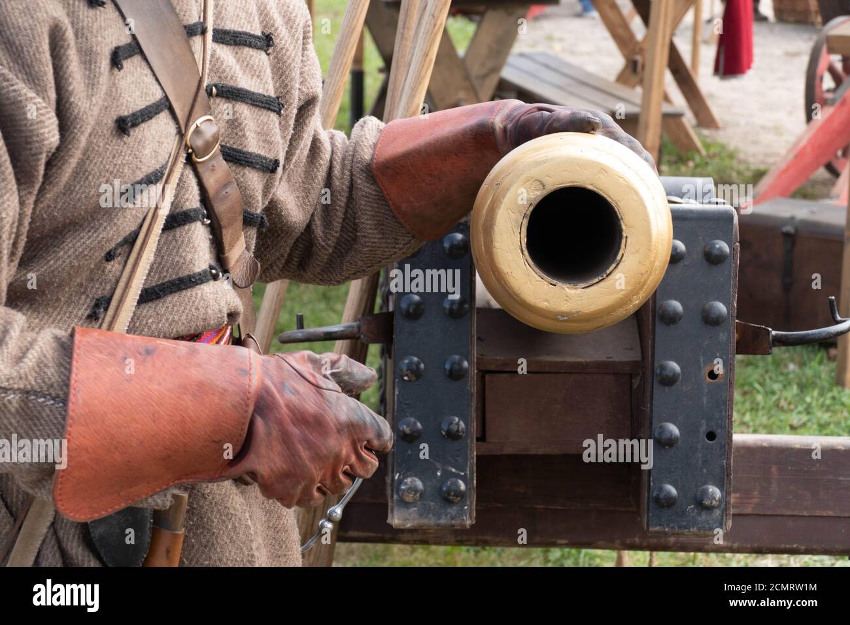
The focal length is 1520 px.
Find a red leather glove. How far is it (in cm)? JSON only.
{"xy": [209, 422], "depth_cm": 110.2}
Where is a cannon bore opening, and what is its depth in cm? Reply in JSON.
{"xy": [574, 235], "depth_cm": 130.6}
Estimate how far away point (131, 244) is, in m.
1.170
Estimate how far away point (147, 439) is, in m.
1.096
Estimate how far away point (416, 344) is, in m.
1.335
